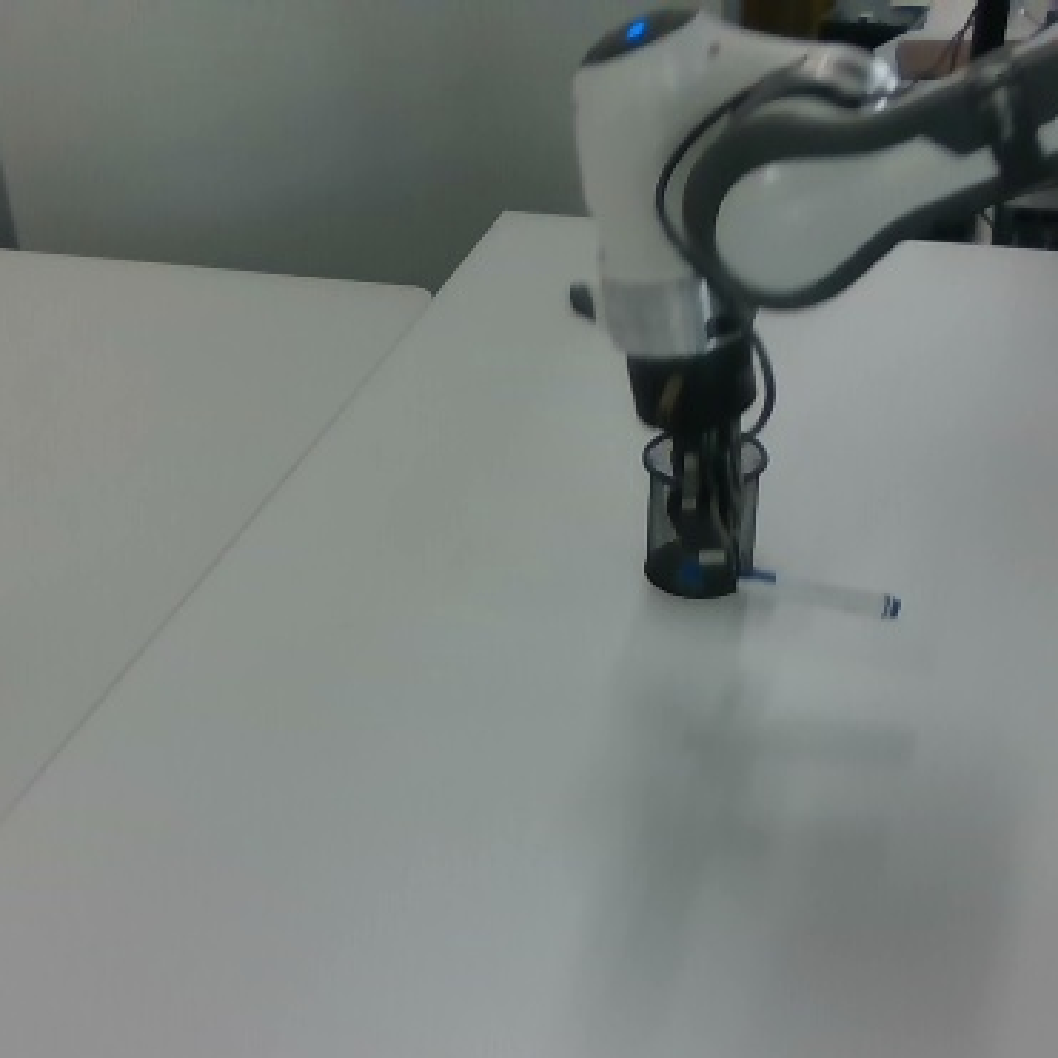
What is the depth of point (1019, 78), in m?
0.811
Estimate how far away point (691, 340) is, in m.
1.008
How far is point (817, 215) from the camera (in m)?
0.853
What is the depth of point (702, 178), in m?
0.881
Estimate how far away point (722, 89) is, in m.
0.941
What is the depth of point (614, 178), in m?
0.965
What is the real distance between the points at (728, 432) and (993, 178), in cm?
28.1
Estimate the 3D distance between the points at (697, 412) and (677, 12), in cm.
22.6
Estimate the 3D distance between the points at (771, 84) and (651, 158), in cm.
7.4
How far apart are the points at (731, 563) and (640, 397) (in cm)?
13.3
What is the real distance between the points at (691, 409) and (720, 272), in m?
0.149
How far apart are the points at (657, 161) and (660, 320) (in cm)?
9.4
